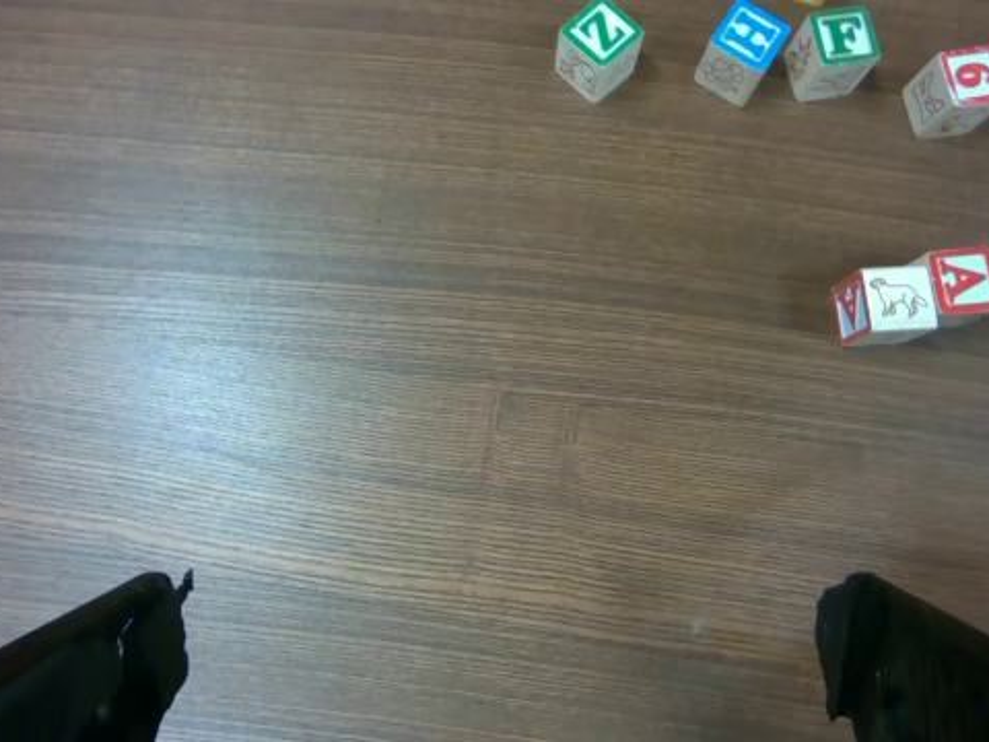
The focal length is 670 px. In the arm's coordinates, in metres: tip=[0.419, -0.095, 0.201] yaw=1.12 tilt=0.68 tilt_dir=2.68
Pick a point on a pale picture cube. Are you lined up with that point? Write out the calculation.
Pale picture cube: pixel (753, 31)
Where the gripper would land if lowered straight down: (510, 551)
Error right in the image ~ 0.115 m
Error up in the image ~ 0.244 m
Image right, in the arm's axes = (cos(yaw), sin(yaw)) = (cos(1.12), sin(1.12)) = (0.436, 0.900)
Image up, in the arm's axes = (-sin(yaw), cos(yaw)) = (-0.900, 0.436)
Move = error right * image right + error up * image up = 0.115 * (0.436, 0.900) + 0.244 * (-0.900, 0.436) = (-0.169, 0.210) m
New position = tip + move = (0.419, -0.095) + (-0.169, 0.210) = (0.250, 0.115) m
Distance to move = sqrt((-0.169)**2 + 0.210**2) = 0.270 m
Lined up (within 0.02 m)? 0.270 >= 0.02, so no
